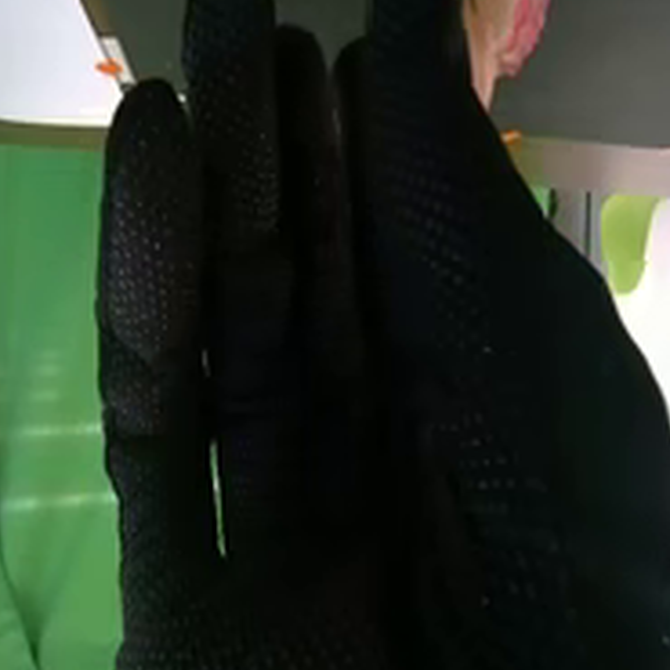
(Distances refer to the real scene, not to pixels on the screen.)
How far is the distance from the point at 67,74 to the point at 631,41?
0.986ft

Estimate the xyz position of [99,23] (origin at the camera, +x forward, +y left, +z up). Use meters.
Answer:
(0.180, 0.108, 0.081)

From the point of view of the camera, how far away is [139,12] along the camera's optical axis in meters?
0.174

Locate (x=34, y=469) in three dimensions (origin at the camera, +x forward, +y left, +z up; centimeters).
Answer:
(107.2, 81.9, -20.6)

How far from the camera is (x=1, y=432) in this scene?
41.18 inches

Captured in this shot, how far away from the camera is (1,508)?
1.054 m

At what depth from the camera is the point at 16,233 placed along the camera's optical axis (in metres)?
1.028

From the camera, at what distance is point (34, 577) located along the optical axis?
1.090 meters

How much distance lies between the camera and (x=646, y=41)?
207mm

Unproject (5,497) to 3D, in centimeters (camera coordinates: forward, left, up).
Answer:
(105.6, 88.7, -24.7)

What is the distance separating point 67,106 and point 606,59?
0.327m

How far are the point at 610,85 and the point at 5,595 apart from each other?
4.677 feet

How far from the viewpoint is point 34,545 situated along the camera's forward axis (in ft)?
3.558

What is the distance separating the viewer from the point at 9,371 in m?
1.043

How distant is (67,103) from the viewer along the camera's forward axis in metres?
0.255
